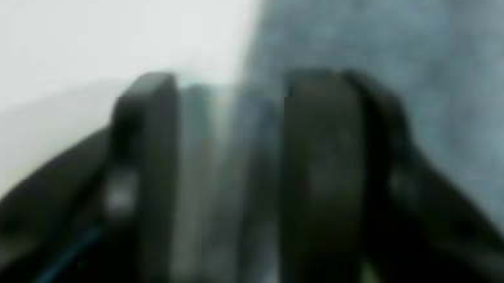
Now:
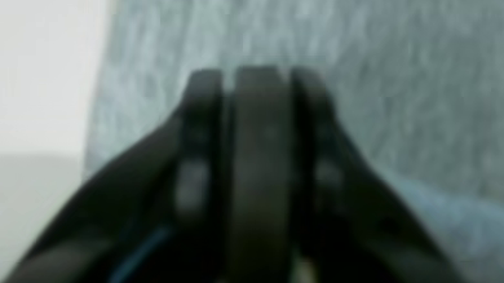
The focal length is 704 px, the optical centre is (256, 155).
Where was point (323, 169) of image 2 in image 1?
on the gripper
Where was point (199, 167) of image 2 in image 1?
on the gripper
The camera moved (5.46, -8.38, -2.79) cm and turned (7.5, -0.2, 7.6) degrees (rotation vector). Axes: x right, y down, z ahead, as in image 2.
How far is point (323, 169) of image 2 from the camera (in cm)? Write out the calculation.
Same point in image 1: it moves with the camera, so can't triangulate
Estimated depth ≈ 9.4 cm
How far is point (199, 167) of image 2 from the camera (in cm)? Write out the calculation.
Same point in image 1: it moves with the camera, so can't triangulate
Estimated depth ≈ 9.7 cm
